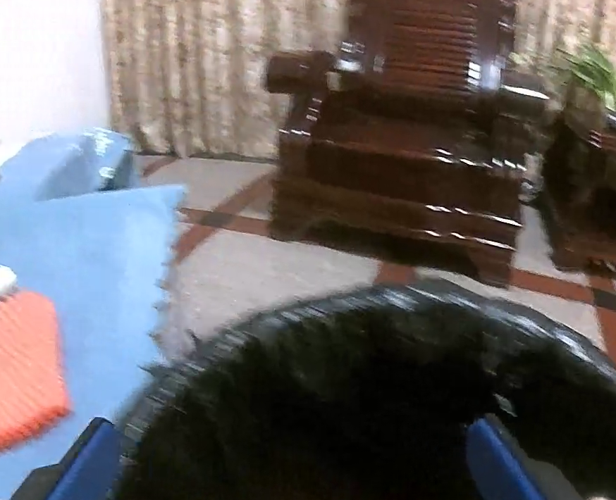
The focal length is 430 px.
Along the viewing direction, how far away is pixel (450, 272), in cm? Pixel (450, 272) is at a depth of 131.0 cm.
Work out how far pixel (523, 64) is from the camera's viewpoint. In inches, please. Measured from the camera, pixel (523, 64) is 57.3 in away.
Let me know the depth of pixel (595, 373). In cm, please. Pixel (595, 373) lies at roughly 23.6 cm from the camera.
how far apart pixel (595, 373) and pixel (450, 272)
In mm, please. The estimated distance from pixel (450, 272) to pixel (595, 373) is 1104 mm.
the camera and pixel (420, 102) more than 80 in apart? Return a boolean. false
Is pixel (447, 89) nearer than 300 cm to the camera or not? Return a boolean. true
